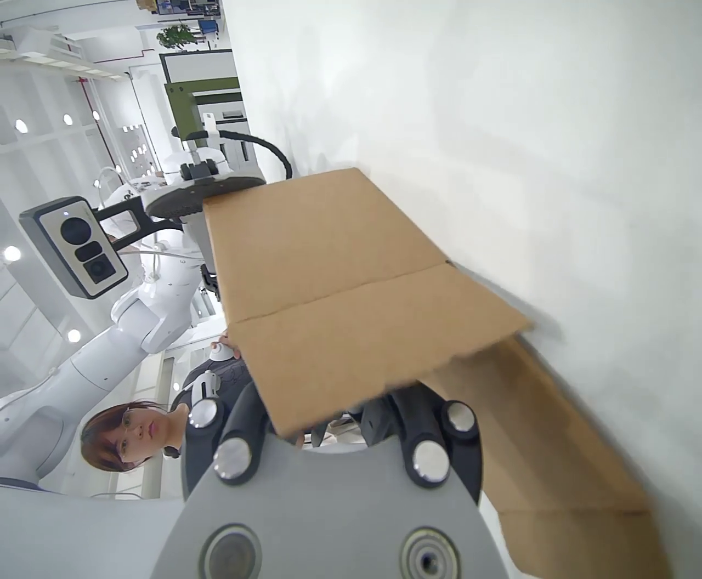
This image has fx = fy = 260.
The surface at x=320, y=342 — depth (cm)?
Approximately 7.3 cm
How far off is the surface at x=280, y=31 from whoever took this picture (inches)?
Approximately 7.3 in
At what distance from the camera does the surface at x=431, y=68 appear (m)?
Approximately 0.072 m
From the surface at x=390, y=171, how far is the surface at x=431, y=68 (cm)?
Approximately 4.1 cm
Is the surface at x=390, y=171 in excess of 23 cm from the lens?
No
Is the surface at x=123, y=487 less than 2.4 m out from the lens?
No
